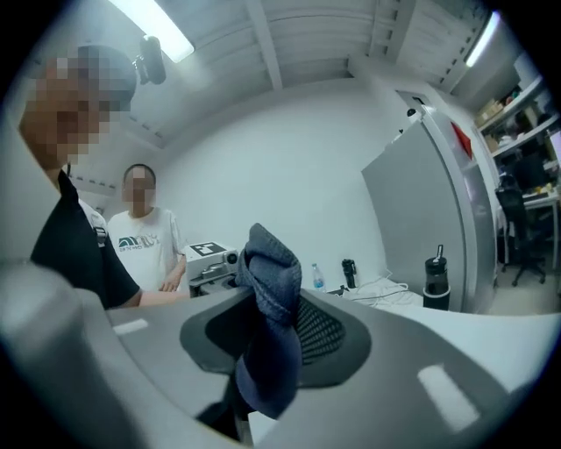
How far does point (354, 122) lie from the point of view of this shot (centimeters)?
Roughly 89.2cm from the viewpoint.
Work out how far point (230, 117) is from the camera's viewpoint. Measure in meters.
I'd say 1.143m.
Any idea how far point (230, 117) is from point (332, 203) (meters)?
approx 1.360m
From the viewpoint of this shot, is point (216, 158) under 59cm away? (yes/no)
No
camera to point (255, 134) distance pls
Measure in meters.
It's about 1.058m away.
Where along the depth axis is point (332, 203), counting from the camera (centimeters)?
Estimated at 89.1cm.
